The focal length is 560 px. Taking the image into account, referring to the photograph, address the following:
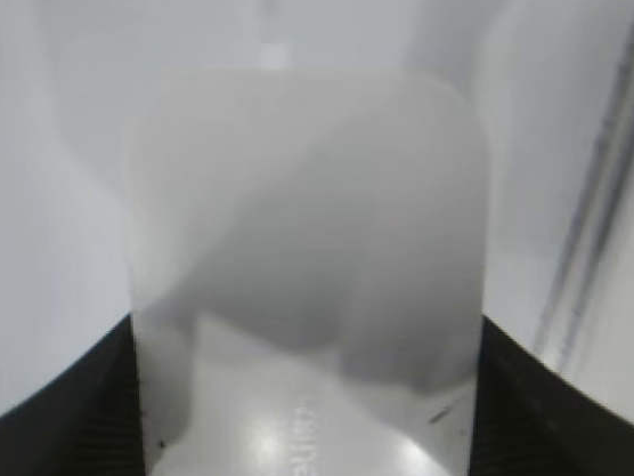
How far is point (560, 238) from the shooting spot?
0.727 feet

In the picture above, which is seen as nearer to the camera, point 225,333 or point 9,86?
point 225,333

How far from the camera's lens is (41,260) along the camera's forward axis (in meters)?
0.217

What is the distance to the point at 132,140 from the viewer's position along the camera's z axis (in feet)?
0.672

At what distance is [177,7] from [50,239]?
0.099m

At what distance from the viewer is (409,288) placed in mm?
97

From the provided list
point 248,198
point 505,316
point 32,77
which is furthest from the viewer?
point 505,316

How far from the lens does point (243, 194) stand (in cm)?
9.3

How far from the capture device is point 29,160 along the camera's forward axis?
205 millimetres

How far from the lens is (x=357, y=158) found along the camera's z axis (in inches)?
3.66

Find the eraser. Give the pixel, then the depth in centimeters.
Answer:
(307, 257), 9.5 centimeters

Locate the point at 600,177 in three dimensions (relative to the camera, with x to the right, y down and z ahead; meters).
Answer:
(0.108, -0.023, 0.215)

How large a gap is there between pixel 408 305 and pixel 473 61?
13.4 centimetres

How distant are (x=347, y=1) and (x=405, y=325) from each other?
0.448 feet

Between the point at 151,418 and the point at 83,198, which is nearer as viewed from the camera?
the point at 151,418

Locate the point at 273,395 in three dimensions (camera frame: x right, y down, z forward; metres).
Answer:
(-0.008, 0.028, 0.100)

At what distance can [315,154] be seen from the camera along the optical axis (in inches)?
3.65
